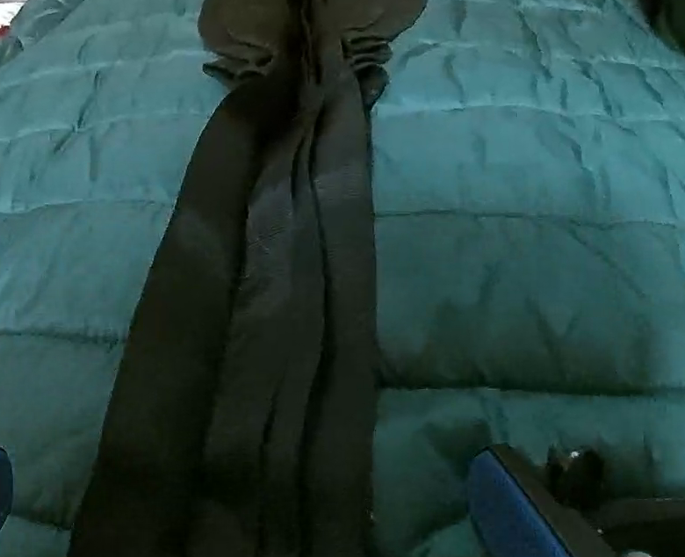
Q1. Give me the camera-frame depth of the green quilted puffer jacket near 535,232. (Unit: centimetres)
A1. 14.5

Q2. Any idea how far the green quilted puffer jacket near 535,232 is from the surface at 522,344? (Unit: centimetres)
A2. 3.4

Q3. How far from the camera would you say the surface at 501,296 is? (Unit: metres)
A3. 0.136

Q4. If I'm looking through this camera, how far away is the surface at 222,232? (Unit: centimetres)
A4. 15.2

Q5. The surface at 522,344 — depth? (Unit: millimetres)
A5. 129

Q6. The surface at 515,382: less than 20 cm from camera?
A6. Yes

